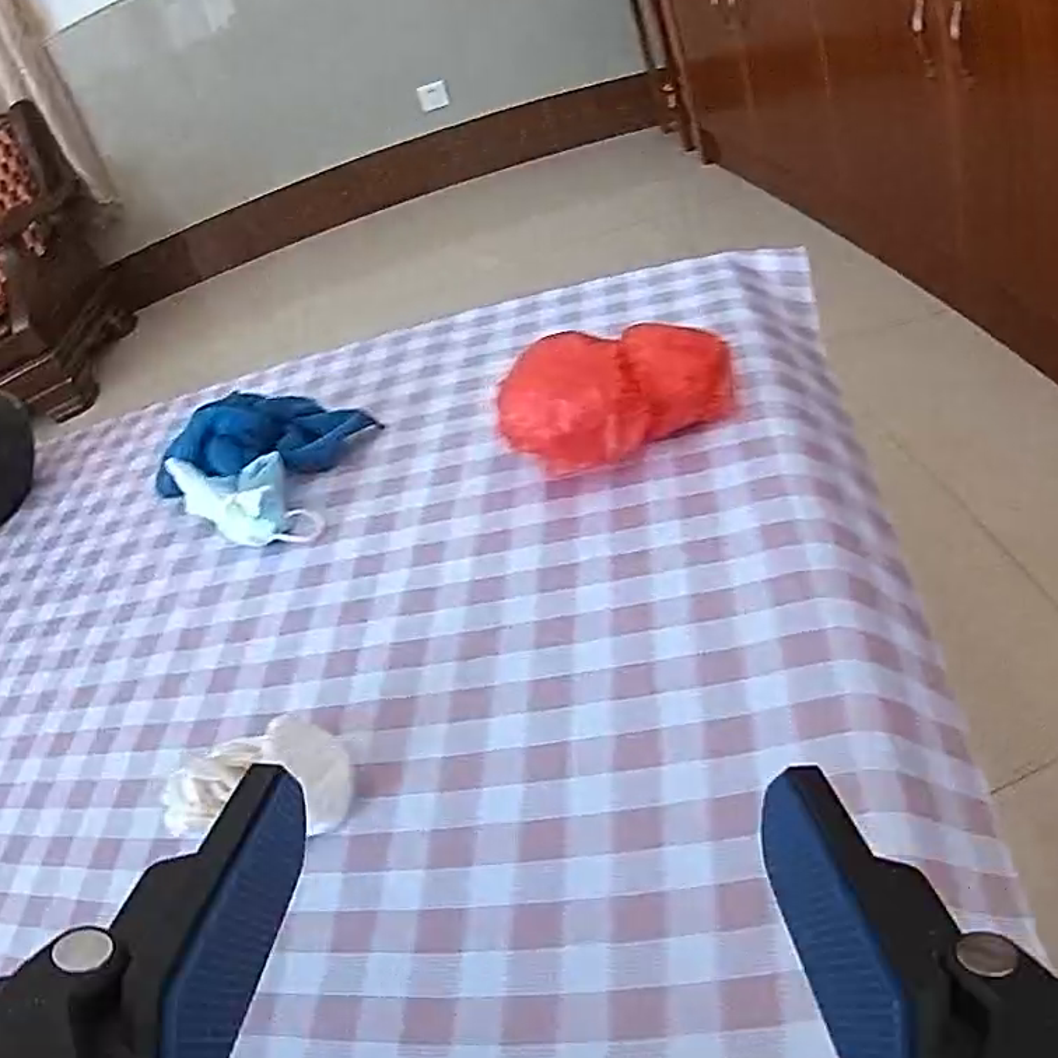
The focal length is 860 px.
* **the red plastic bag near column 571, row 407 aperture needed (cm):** 6.0
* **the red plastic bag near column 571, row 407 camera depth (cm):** 35.1
